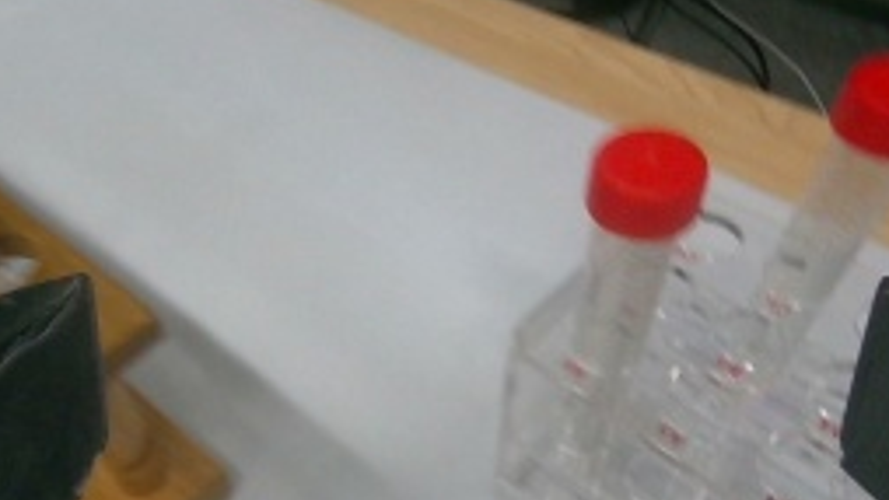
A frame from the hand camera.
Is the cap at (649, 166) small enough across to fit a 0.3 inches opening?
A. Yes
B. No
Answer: B
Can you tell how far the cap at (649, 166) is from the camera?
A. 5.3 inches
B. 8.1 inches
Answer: A
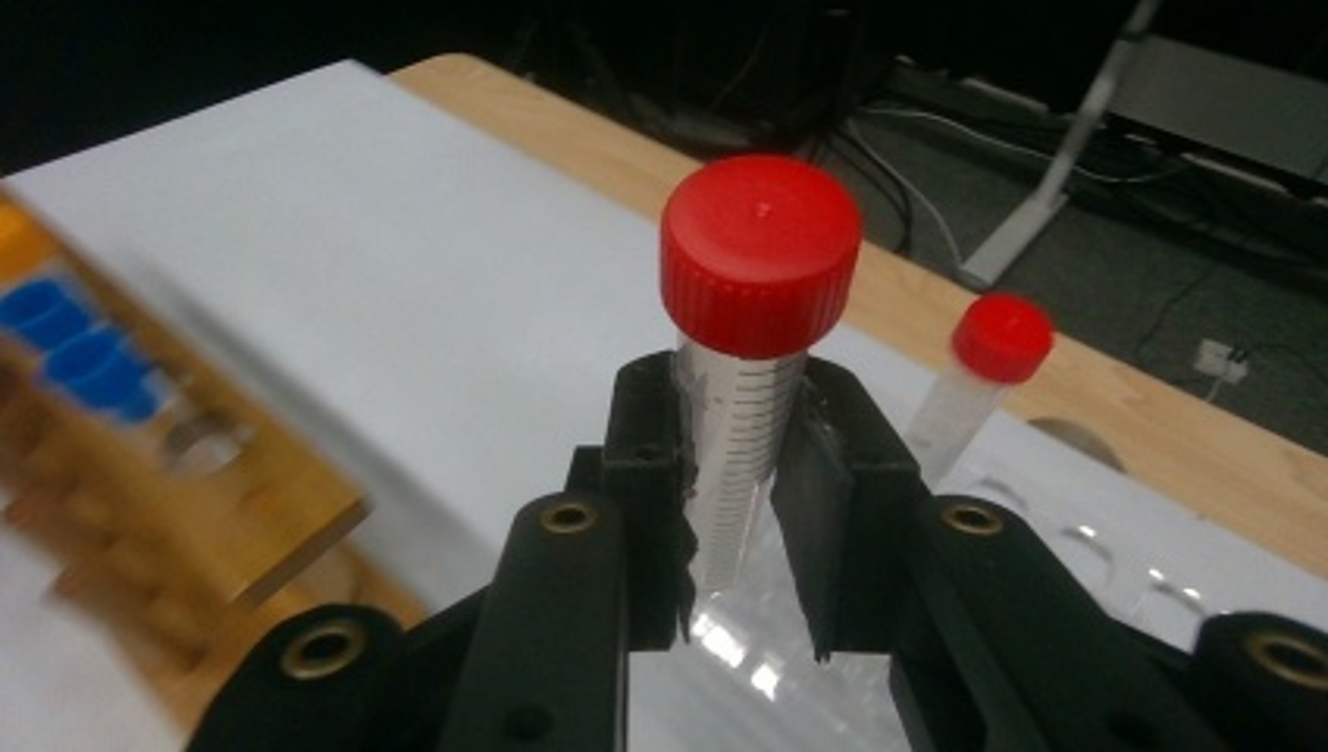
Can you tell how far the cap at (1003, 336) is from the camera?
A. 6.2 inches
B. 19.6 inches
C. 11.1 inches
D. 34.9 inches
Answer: A
